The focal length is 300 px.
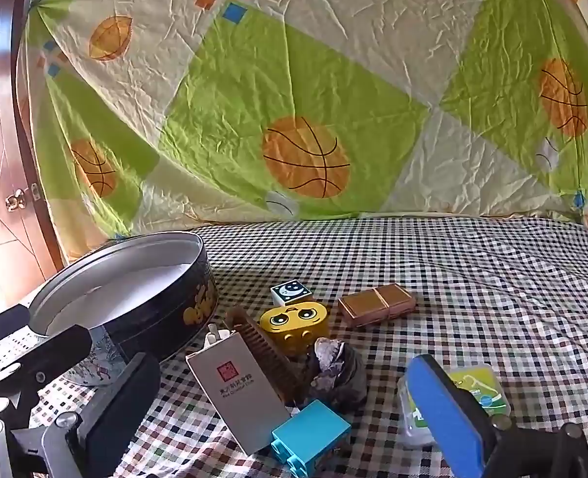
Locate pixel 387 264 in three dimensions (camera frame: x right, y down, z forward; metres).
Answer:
(0.129, 0.034, 0.402)

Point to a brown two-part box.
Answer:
(377,305)

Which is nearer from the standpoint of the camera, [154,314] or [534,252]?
[154,314]

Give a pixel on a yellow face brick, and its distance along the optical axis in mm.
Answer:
[293, 323], 258 mm

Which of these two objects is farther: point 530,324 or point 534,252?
point 534,252

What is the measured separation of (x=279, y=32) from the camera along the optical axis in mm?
444

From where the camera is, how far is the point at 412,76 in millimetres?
436

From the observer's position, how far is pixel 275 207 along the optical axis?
1.990 ft

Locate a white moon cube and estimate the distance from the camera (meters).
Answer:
[289, 293], 0.307 meters

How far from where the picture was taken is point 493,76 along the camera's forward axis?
0.40 metres

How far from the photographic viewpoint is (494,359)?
8.24 inches

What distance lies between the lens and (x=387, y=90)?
456 millimetres

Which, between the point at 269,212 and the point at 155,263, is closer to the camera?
the point at 155,263

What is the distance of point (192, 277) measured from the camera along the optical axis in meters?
0.30

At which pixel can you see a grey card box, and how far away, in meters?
(238, 392), 0.172 meters

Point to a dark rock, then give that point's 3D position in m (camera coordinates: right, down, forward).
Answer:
[338,372], at (0.032, 0.094, 0.196)

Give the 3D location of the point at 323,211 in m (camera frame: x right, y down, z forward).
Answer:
(0.057, -0.055, 0.585)

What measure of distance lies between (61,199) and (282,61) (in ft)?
2.27

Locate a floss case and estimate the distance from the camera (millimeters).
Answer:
(481, 389), 160 millimeters

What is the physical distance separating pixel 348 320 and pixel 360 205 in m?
0.32

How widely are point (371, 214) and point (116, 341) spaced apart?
47.9 centimetres

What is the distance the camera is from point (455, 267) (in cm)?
36.7

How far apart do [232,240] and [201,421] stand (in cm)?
39.9
